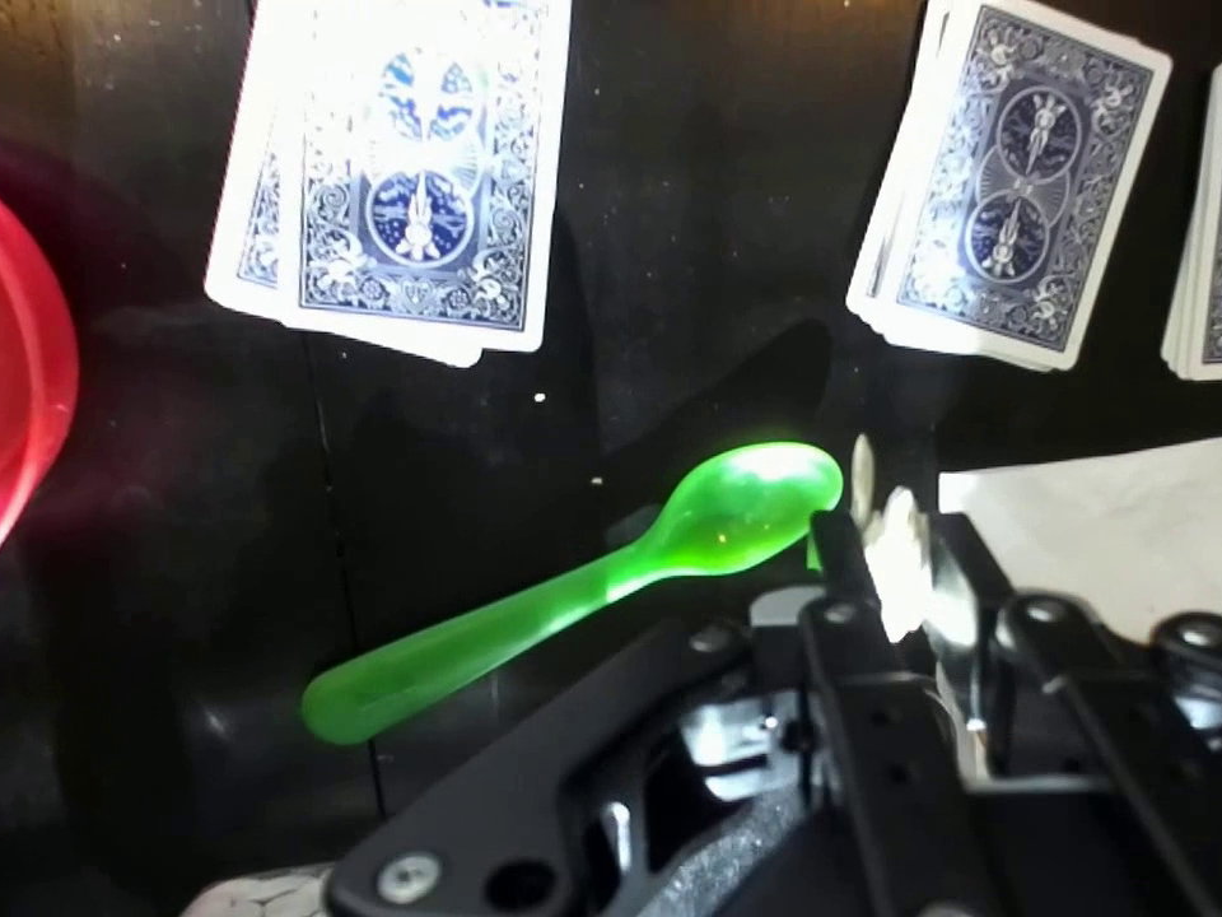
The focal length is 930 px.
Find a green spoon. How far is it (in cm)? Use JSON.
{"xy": [736, 517], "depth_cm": 25.6}
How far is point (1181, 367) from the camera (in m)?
0.278
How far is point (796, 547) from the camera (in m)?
0.272
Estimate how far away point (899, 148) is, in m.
0.245
